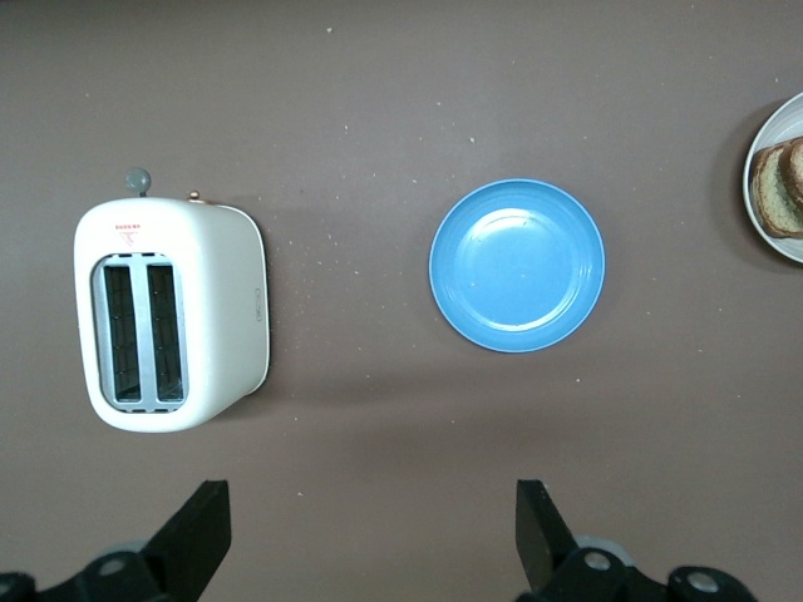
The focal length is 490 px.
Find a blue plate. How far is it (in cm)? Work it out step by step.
Pixel: (517, 257)
Endpoints: (429, 265), (604, 265)
Span in the image = 604 - 429 = 175 px
Actual span ~ 19.6 cm
Depth = focal length * actual span / span in the image = 490 * 19.6 / 175 = 54.9 cm
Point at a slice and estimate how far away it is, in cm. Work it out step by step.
Pixel: (779, 213)
Endpoints: (765, 149), (784, 238)
Span in the image = sqrt((784 - 765)**2 + (238 - 149)**2) = 91 px
Actual span ~ 10.0 cm
Depth = focal length * actual span / span in the image = 490 * 10.0 / 91 = 53.8 cm
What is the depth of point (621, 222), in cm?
56.0
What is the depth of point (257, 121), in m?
0.57
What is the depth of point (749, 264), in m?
0.56
